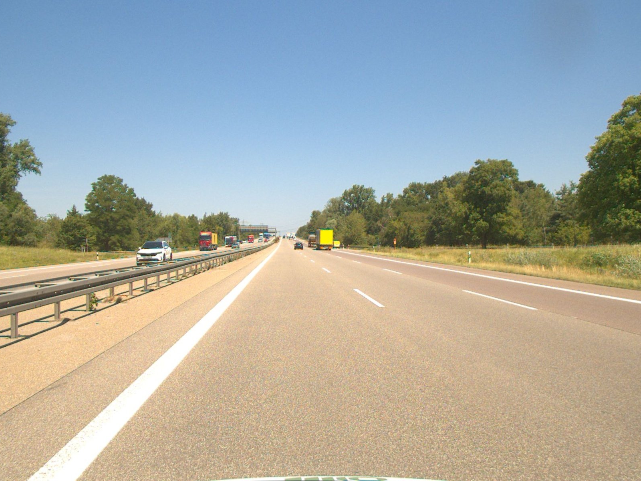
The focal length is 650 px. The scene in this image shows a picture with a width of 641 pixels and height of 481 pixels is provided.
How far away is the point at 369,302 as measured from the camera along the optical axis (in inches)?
662

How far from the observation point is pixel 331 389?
6739 millimetres

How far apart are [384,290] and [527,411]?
14763 mm

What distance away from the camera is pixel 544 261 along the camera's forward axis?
3895 cm

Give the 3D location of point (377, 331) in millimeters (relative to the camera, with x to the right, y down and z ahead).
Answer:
(986, 1493, 11211)

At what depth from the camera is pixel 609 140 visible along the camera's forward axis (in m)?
51.6

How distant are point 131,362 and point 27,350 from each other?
1.87 m

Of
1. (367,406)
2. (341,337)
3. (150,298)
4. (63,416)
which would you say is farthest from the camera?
(150,298)

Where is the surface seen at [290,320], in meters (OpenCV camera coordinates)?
(-0.58, 1.49, 12.58)

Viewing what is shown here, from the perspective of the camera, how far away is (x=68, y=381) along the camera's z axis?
6.90 meters

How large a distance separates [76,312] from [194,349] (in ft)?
19.6

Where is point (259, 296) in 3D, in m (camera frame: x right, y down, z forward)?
(-1.74, 1.50, 18.23)

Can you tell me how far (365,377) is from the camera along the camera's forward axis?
24.3 ft

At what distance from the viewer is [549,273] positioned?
32.2 meters

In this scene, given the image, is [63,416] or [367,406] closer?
[63,416]

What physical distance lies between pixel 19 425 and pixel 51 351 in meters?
3.94

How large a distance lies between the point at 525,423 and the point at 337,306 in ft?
33.0

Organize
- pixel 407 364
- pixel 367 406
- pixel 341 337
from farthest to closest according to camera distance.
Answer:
pixel 341 337 > pixel 407 364 > pixel 367 406

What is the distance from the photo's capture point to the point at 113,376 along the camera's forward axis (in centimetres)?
726

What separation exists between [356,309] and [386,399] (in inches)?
337

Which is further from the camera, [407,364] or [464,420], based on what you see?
[407,364]

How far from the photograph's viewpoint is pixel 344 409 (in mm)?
5936

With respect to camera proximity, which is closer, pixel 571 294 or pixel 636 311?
pixel 636 311
